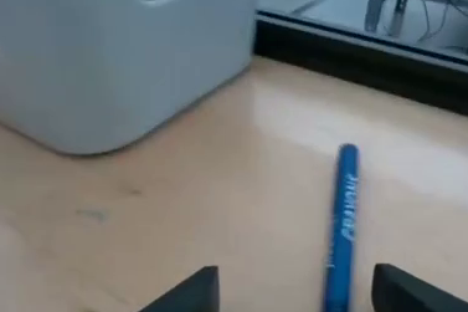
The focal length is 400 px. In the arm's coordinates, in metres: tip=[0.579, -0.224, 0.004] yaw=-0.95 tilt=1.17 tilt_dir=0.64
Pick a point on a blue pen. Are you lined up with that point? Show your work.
Blue pen: at (339, 247)
Spot straight below the gripper: (293, 304)
Gap right in the picture ≈ 0.015 m
Gap up in the picture ≈ 0.015 m
Picture right, in the arm's axes = (cos(yaw), sin(yaw)) = (cos(-0.95), sin(-0.95)) = (0.582, -0.813)
Picture up, in the arm's axes = (-sin(yaw), cos(yaw)) = (0.813, 0.582)
Move = gap right × picture right + gap up × picture up = 0.015 × (0.582, -0.813) + 0.015 × (0.813, 0.582) = (0.021, -0.003) m
Target = tip + move = (0.579, -0.224) + (0.021, -0.003) = (0.600, -0.227) m
Length of the move = √(0.021² + (-0.003)²) = 0.021 m
Lined up (within 0.02 m)? 0.021 ≥ 0.02, so no
